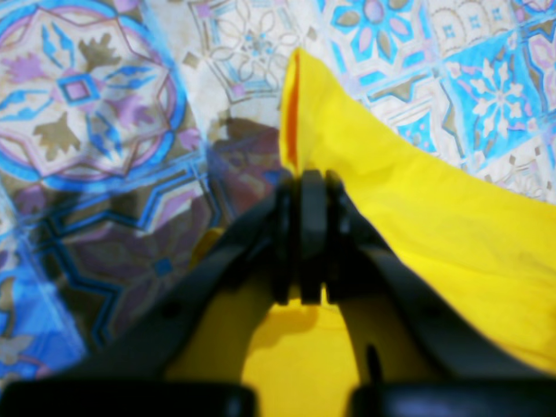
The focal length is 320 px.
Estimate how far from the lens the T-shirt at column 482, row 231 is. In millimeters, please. I'd say 216 millimeters.
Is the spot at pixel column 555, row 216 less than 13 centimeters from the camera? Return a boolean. false
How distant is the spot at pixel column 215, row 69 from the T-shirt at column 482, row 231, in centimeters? Roughly 20.8 centimeters.
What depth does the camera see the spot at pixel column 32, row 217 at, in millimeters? 148 millimeters, roughly.
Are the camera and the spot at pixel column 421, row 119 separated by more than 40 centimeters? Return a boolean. false
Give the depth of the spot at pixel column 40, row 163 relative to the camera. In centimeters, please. It's 14.9 centimeters away.
